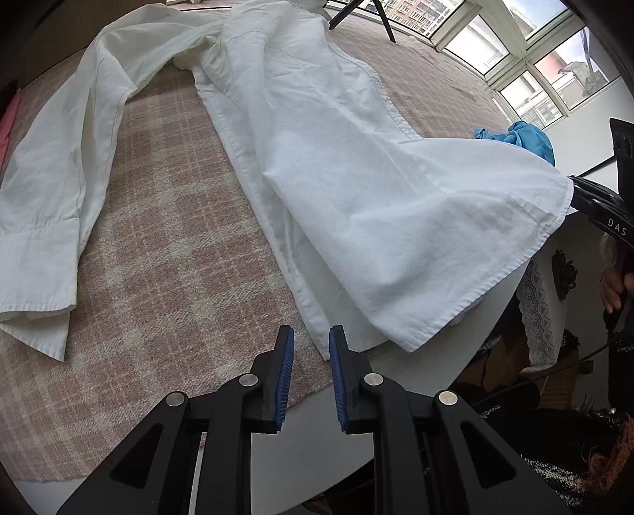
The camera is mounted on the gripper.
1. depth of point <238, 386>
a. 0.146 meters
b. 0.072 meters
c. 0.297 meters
b.
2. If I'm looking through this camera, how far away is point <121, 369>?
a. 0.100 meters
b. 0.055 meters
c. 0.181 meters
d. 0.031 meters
a.
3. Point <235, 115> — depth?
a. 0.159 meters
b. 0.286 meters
a.
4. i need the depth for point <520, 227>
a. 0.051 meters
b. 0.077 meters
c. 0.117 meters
c.
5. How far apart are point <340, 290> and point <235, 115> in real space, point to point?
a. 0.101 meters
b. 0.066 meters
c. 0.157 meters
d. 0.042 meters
c.
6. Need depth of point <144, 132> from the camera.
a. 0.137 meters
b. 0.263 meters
a.
